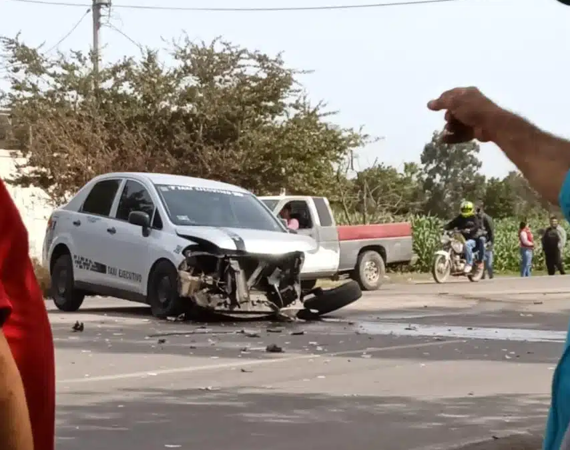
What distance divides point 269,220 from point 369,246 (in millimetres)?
10120

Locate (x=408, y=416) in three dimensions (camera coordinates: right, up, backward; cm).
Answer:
(80, -125, -735)

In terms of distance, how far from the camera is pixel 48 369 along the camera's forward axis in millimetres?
2200

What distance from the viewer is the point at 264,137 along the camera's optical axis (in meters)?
29.8

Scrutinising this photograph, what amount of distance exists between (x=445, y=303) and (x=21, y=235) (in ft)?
52.6

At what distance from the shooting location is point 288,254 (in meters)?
13.9

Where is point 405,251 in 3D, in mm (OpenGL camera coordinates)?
(2766, -613, -25849)

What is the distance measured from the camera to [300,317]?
14.5 meters

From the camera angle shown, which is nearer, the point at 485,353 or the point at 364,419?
the point at 364,419

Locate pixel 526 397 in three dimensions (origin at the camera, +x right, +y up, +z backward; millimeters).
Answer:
(1771, -1265, -8237)

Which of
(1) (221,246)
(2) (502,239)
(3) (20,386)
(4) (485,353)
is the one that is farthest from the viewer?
(2) (502,239)

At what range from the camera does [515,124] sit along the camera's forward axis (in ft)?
7.53

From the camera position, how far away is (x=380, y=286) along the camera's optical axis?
24806mm

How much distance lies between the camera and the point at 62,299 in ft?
51.6

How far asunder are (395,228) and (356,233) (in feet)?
4.83

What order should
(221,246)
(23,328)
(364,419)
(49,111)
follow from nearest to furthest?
1. (23,328)
2. (364,419)
3. (221,246)
4. (49,111)

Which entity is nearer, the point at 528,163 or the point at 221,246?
the point at 528,163

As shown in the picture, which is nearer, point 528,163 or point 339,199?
point 528,163

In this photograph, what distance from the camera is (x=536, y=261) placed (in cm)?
3865

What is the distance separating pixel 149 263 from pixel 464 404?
6853mm

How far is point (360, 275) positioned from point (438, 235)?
10.5m

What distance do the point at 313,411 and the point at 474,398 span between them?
1.34m

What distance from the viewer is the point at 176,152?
29.7 m
